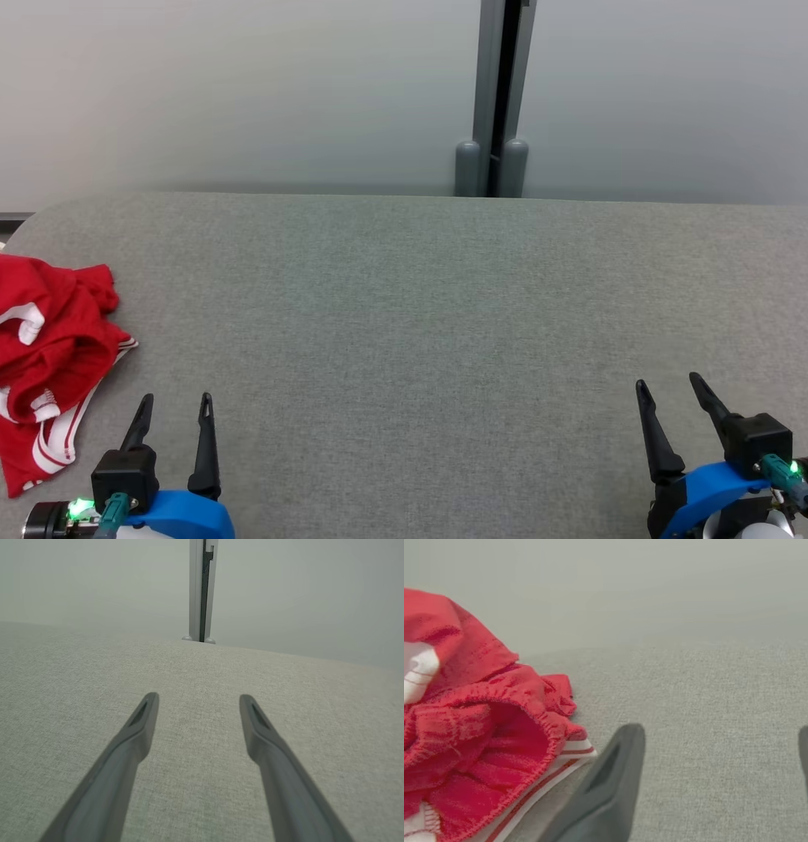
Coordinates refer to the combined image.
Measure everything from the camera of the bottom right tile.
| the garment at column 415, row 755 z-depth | 20 cm. |
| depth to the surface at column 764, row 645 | 37 cm. |
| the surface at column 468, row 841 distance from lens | 24 cm. |
